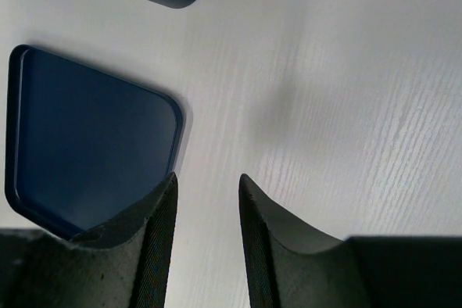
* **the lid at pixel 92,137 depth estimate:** 0.28 metres
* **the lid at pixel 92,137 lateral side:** left
